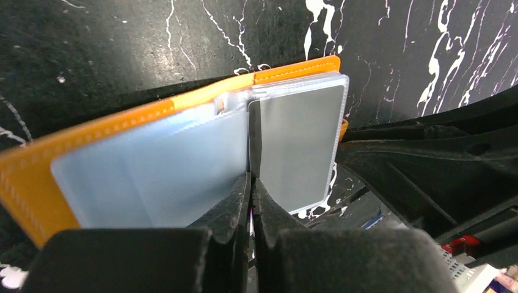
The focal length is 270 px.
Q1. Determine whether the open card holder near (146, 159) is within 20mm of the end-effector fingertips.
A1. No

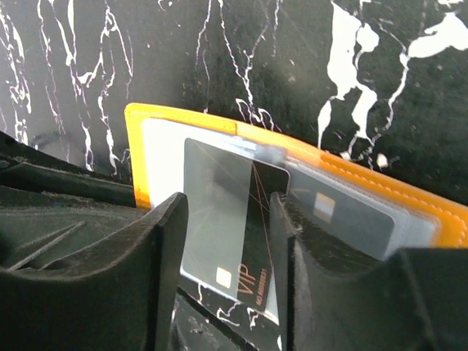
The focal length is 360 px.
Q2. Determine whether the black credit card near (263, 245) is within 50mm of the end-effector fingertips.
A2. Yes

